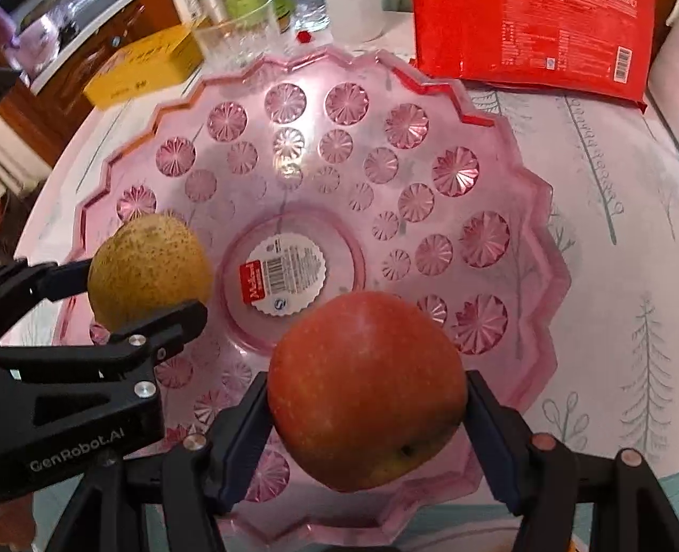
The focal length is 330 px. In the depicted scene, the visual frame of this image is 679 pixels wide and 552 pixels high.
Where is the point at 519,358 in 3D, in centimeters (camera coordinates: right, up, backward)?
(7.2, -3.3, -11.4)

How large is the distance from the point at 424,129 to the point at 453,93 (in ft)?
0.095

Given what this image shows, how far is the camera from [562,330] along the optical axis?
168 millimetres

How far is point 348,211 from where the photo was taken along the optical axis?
19.8cm

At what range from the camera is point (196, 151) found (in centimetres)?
19.2

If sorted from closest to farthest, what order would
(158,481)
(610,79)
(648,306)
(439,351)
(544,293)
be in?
1. (158,481)
2. (439,351)
3. (544,293)
4. (648,306)
5. (610,79)

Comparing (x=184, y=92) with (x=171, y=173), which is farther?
(x=184, y=92)

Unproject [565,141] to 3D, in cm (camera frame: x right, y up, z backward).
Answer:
(19.5, 12.3, -21.9)

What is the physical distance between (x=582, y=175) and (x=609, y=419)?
192mm

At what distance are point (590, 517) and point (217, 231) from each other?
319 millimetres

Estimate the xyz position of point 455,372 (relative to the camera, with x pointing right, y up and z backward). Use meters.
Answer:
(0.035, -0.029, -0.091)

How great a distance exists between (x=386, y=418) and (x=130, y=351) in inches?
3.37

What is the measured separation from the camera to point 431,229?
0.552ft

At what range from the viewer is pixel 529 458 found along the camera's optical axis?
0.201 ft

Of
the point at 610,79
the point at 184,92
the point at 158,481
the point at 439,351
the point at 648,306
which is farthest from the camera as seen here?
the point at 184,92

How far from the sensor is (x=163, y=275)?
13.0 cm

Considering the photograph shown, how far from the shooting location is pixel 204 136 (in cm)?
19.1

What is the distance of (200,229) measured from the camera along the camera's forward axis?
8.03 inches

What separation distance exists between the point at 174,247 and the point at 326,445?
0.110 metres

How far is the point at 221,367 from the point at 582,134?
353 millimetres

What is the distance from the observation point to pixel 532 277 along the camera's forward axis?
0.119 m

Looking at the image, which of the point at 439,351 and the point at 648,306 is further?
the point at 648,306

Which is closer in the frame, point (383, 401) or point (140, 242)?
point (383, 401)
